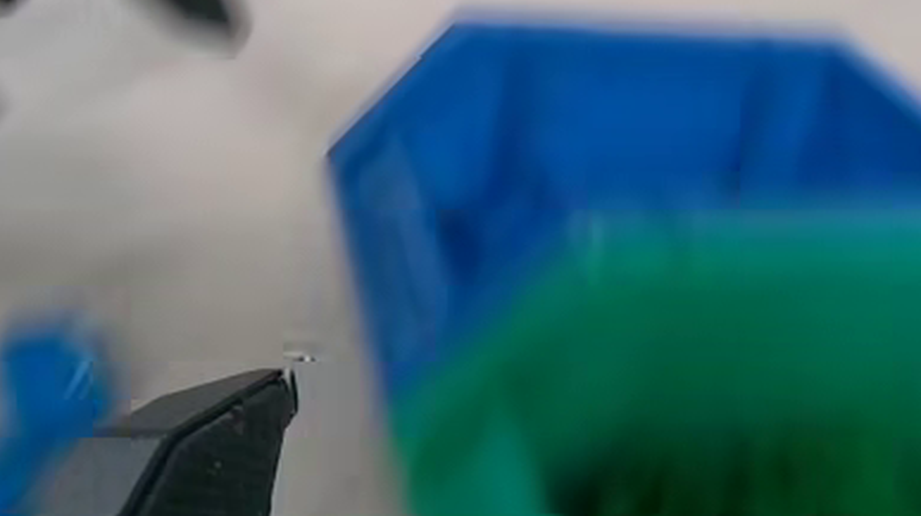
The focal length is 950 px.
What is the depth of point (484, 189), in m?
0.307
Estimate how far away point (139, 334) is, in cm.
26.3
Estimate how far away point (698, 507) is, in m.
0.214
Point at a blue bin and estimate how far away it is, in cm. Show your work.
Location: (522, 131)
Edge pixels: (345, 233), (883, 71)
Size in pixels = √((883 − 345)² + (233 − 71)²) = 562 px
Actual size ≈ 17.9 cm
Depth = focal length × actual size ÷ size in pixels = 950 × 17.9 ÷ 562 = 30.3 cm
